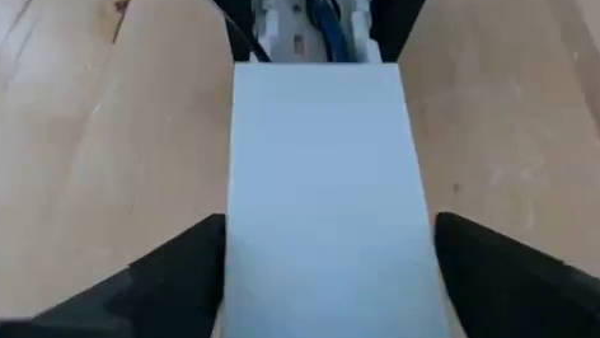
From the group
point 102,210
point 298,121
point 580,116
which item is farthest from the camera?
point 580,116

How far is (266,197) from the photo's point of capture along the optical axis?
98mm

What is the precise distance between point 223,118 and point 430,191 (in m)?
0.090

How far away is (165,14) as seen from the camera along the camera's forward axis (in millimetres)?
209

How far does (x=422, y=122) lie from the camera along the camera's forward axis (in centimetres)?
17.8

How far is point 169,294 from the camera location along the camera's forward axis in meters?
0.068

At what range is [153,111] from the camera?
0.587 feet

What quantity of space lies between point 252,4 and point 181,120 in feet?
0.203

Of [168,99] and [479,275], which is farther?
[168,99]

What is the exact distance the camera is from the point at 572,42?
0.666ft

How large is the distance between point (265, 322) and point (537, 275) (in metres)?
0.051

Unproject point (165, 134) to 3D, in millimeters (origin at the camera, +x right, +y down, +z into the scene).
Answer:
(-56, -15, 173)

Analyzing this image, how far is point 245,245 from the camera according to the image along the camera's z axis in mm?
91

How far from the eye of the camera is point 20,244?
14.8cm

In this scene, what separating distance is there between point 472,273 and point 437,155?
3.42 inches

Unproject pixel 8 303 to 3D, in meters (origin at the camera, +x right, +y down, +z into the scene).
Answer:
(-0.100, 0.046, 0.138)

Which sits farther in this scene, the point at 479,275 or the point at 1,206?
the point at 1,206

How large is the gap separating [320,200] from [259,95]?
0.035 m

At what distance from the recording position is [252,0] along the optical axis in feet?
0.456

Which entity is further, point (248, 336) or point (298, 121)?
point (298, 121)

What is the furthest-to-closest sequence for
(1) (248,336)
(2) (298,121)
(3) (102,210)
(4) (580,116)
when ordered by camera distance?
(4) (580,116), (3) (102,210), (2) (298,121), (1) (248,336)

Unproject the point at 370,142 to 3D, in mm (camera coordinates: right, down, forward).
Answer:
(18, -7, 108)

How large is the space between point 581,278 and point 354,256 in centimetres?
4.2
